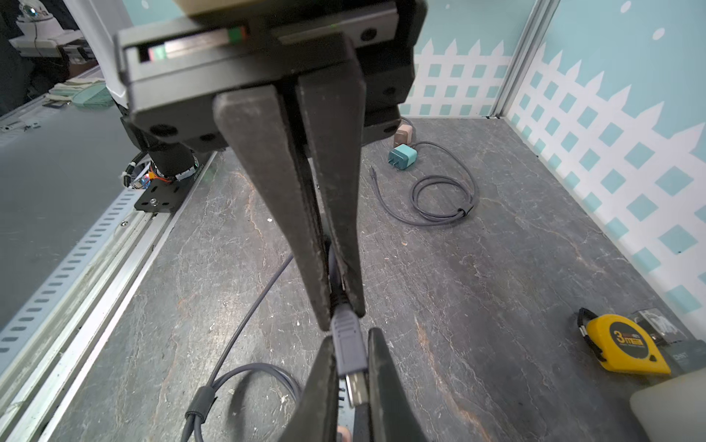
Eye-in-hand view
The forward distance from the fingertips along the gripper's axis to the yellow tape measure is 4.6 in.
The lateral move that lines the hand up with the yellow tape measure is 11.6 in to the right.
